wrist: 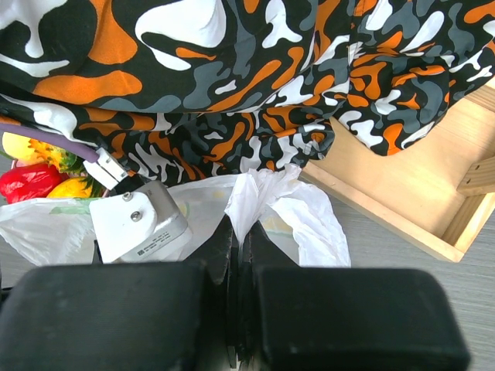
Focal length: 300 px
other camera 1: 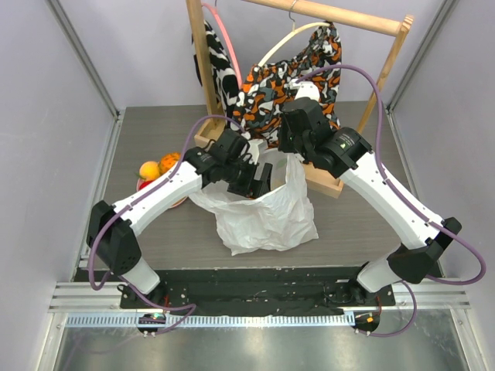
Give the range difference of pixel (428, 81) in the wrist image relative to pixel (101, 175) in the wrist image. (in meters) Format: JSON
{"estimate_m": 0.192}
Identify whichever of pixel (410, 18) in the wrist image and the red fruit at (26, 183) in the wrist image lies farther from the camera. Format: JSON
{"estimate": "red fruit at (26, 183) in the wrist image"}
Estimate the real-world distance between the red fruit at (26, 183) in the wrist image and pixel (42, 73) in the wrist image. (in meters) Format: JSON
{"estimate_m": 0.436}
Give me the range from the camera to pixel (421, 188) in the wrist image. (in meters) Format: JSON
{"estimate_m": 0.428}
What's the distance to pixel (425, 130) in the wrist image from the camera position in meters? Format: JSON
{"estimate_m": 0.414}
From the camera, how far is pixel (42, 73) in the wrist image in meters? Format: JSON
{"estimate_m": 0.130}
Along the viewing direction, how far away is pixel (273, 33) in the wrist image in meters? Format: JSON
{"estimate_m": 0.196}
